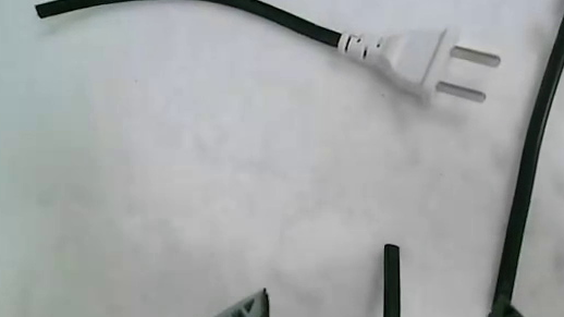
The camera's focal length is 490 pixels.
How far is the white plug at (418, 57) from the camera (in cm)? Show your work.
True size ≈ 2.1 cm
Edge pixels: (417, 95), (420, 30)
Apparent size = sqrt((420 - 417)^2 + (95 - 30)^2) = 65 px
Distance = focal length * true size / apparent size = 490 * 2.1 / 65 = 15.8 cm
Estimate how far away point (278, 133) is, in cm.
18.1
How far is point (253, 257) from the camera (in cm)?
17.5
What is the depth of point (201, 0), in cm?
19.6
